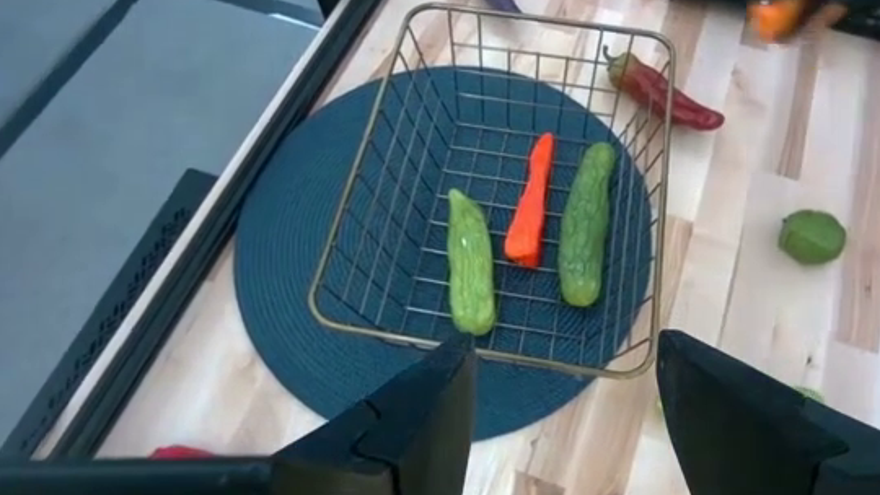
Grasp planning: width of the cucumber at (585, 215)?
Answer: 4.1 cm
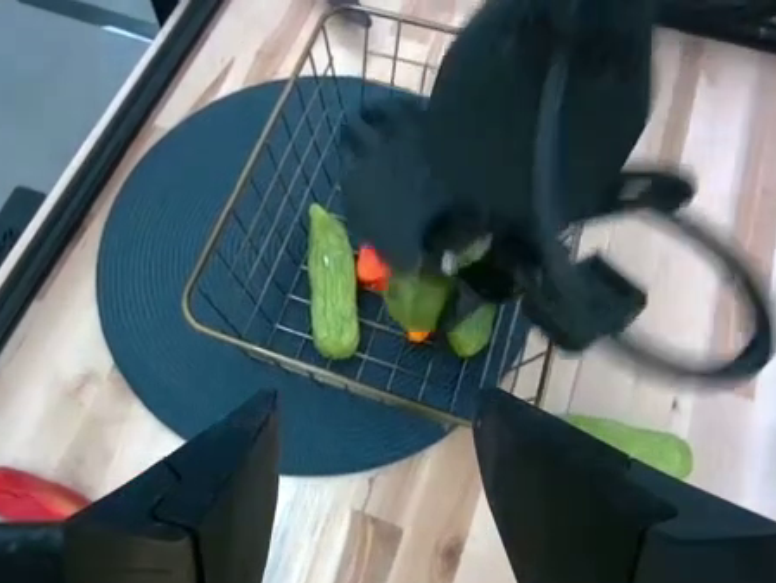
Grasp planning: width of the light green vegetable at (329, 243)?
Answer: 3.5 cm
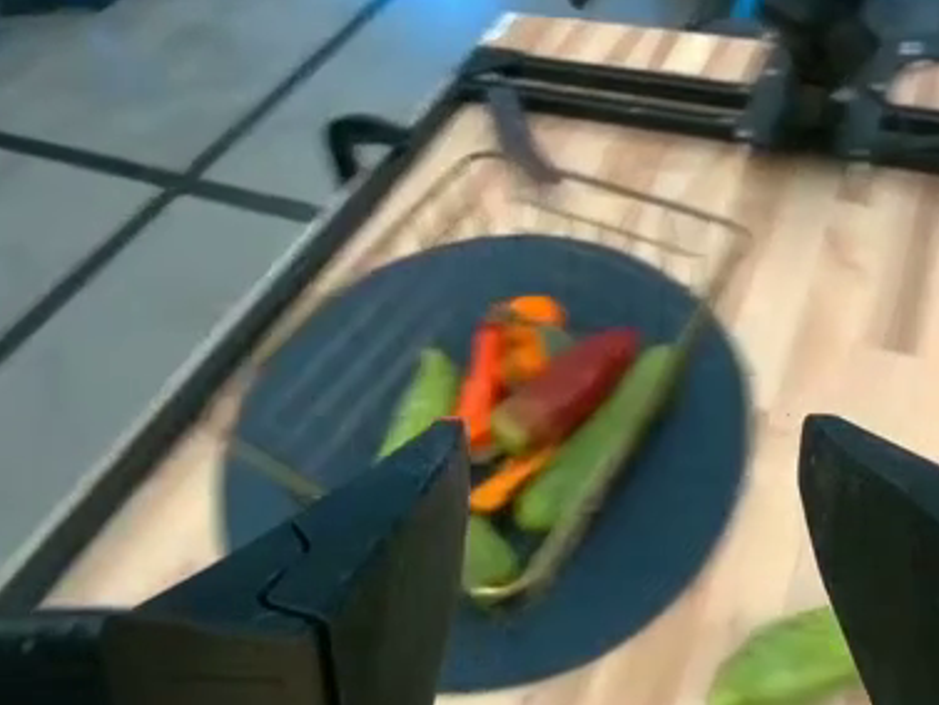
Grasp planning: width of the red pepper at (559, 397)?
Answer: 4.2 cm
